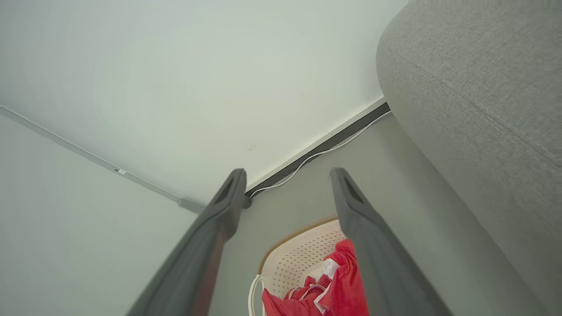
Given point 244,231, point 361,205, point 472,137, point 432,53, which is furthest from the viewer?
point 244,231

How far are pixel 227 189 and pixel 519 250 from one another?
0.932ft

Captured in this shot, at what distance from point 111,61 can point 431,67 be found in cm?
64.5

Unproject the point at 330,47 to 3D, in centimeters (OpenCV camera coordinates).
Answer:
(12.1, -26.5, 52.2)

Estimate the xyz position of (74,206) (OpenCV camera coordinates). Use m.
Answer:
(-0.567, 0.136, 0.581)

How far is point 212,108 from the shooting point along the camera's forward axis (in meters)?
0.614

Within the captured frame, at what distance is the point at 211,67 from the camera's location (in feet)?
1.764

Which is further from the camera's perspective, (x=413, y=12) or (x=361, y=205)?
(x=413, y=12)

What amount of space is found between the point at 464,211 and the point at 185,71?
66.9 cm

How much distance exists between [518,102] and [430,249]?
331mm

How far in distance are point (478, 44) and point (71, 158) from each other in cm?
93.2

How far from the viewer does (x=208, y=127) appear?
65.6 cm

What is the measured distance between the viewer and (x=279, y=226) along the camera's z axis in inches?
27.19

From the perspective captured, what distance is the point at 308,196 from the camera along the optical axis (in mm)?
675

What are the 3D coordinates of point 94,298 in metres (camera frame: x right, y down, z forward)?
(-0.460, 0.351, 0.514)

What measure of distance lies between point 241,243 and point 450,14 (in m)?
0.781

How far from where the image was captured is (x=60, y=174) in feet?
1.937

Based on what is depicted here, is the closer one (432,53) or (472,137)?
(472,137)

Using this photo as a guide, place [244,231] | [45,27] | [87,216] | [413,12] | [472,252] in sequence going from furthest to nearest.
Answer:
[244,231], [87,216], [45,27], [472,252], [413,12]

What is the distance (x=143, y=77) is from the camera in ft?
1.771

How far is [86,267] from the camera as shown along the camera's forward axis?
1.755 ft

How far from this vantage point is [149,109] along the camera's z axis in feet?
1.971

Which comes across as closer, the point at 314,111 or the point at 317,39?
the point at 317,39
